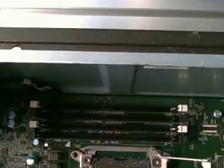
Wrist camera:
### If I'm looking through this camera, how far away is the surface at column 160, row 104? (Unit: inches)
That's 11.3 inches.

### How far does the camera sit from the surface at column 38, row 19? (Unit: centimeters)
Estimated at 33.2 centimeters.

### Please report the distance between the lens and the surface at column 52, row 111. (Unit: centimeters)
The depth is 29.2 centimeters.

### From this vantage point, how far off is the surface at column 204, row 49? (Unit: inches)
Estimated at 5.7 inches.

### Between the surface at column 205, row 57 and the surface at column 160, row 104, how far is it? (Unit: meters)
Approximately 0.147 meters.

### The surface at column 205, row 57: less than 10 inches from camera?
Yes.

